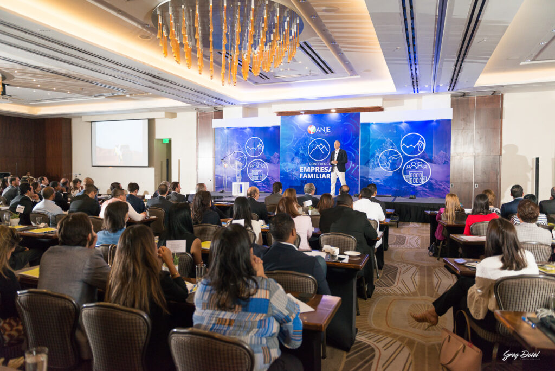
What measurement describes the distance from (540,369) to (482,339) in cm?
53

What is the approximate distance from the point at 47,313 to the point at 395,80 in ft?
30.8

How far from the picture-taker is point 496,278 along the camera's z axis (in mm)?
2611

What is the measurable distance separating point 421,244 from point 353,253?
4707 millimetres

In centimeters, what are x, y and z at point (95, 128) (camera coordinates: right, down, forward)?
(-838, -261, 1734)

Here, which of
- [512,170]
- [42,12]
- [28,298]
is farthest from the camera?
[512,170]

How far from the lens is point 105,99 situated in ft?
47.6

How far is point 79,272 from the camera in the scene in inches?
94.8

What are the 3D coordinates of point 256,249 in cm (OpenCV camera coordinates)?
(-17, 52, 304)

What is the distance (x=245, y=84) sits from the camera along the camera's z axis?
39.0 ft

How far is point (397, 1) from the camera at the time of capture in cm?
504

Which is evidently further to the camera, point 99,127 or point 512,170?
point 99,127

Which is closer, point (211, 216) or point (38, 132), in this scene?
point (211, 216)

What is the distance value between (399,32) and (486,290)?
487 centimetres

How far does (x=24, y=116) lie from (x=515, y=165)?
19.7 m

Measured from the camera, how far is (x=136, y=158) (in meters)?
16.5

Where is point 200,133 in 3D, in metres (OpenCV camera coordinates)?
(-3.07, -2.08, 14.95)

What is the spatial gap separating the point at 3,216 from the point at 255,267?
245 inches

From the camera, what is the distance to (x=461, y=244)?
4898 millimetres

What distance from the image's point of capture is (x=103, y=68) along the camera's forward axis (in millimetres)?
8656

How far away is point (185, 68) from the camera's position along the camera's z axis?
396 inches

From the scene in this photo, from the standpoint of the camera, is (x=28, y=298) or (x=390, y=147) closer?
(x=28, y=298)

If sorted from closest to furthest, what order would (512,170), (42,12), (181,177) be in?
1. (42,12)
2. (512,170)
3. (181,177)
